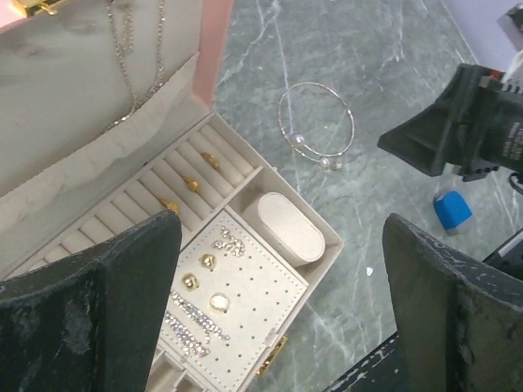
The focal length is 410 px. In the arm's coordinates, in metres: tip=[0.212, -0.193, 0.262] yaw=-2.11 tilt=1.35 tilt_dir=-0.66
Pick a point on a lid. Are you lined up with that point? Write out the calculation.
Lid: pixel (285, 220)
Where the gripper would land if lowered straight down: (155, 295)
Offset right in the image ≈ 0.083 m
Offset up in the image ≈ 0.058 m
Image right, in the arm's axes = (cos(yaw), sin(yaw)) = (cos(-2.11), sin(-2.11)) = (-0.513, -0.858)
Image up, in the arm's axes = (-sin(yaw), cos(yaw)) = (0.858, -0.513)
Move = offset right × image right + offset up × image up = 0.083 × (-0.513, -0.858) + 0.058 × (0.858, -0.513) = (0.007, -0.101) m
Goal = tip + move = (0.212, -0.193) + (0.007, -0.101) = (0.219, -0.294) m
Length of the move = √(0.007² + (-0.101)²) = 0.101 m
Lined up (within 0.02 m)? 0.101 ≥ 0.02, so no
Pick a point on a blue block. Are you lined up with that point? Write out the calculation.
Blue block: pixel (451, 206)
Where the gripper would land if lowered straight down: (155, 295)
Offset right in the image ≈ 0.356 m
Offset up in the image ≈ 0.136 m
Image right, in the arm's axes = (cos(yaw), sin(yaw)) = (cos(-2.11), sin(-2.11)) = (-0.513, -0.858)
Image up, in the arm's axes = (-sin(yaw), cos(yaw)) = (0.858, -0.513)
Move = offset right × image right + offset up × image up = 0.356 × (-0.513, -0.858) + 0.136 × (0.858, -0.513) = (-0.066, -0.375) m
Goal = tip + move = (0.212, -0.193) + (-0.066, -0.375) = (0.146, -0.568) m
Length of the move = √((-0.066)² + (-0.375)²) = 0.381 m
Lined up (within 0.02 m)? 0.381 ≥ 0.02, so no
